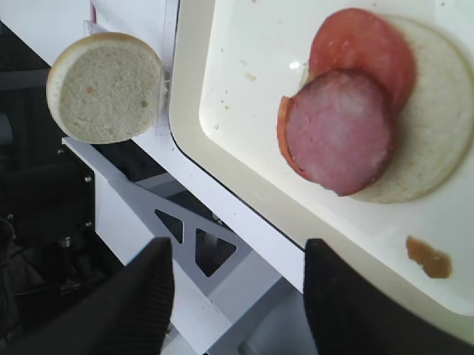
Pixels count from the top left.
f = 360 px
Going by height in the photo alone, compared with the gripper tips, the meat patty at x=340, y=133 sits higher.
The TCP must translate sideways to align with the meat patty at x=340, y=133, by 1.9 in to the right.
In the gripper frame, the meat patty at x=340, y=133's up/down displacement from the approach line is 1.1 in up.
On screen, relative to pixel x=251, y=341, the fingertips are higher.
